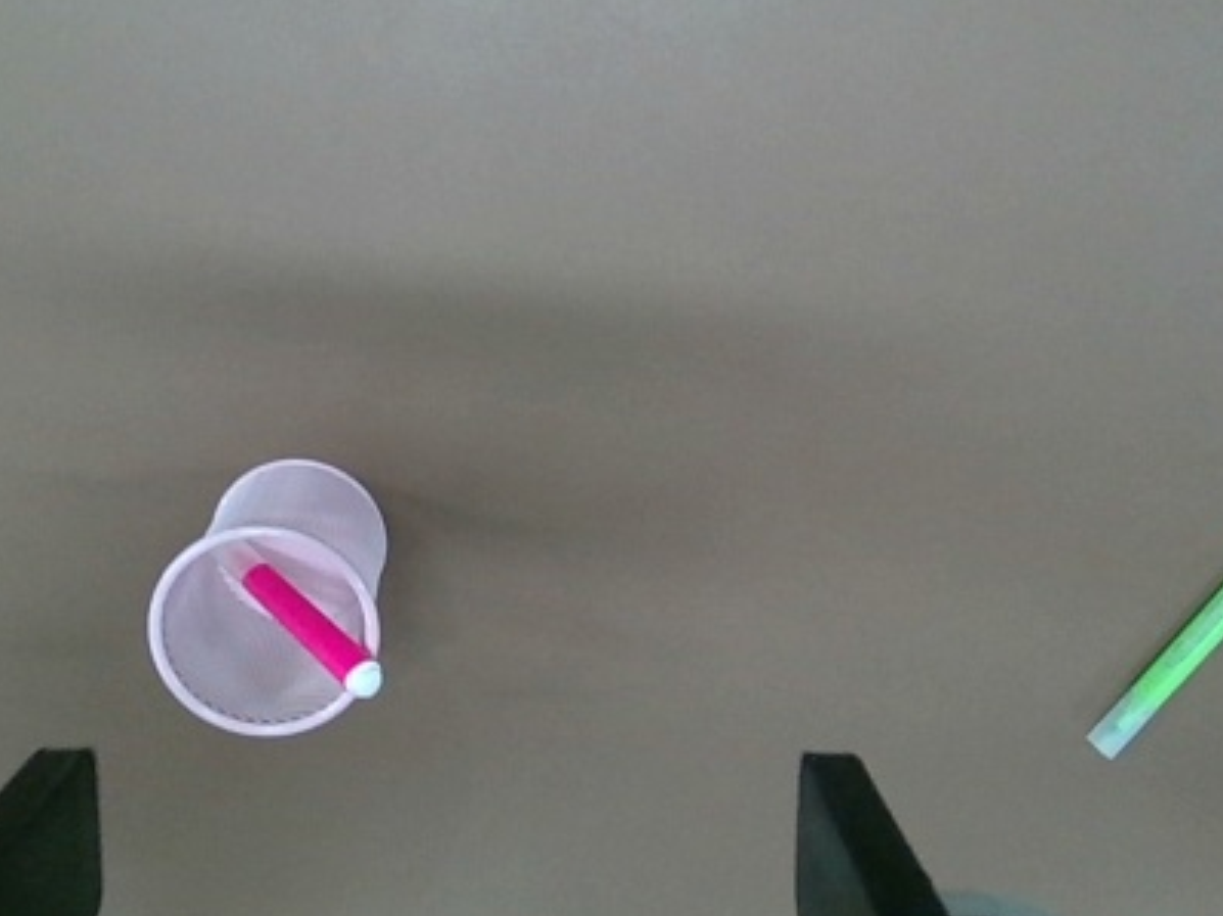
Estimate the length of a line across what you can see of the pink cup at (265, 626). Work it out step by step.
Actual size ~ 12.2 cm
Edges: (260, 737), (273, 464)
Size in the image = sqrt((273 - 260)**2 + (737 - 464)**2) = 273 px
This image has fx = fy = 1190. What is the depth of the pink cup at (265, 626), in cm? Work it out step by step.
Depth = focal length * actual size / size in the image = 1190 * 12.2 / 273 = 53.2 cm
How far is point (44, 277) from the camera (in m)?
0.533
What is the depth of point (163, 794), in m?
0.591
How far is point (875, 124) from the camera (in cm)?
53.0
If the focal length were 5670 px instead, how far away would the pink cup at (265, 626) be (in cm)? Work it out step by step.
Depth = focal length * actual size / size in the image = 5670 * 12.2 / 273 = 253.4 cm
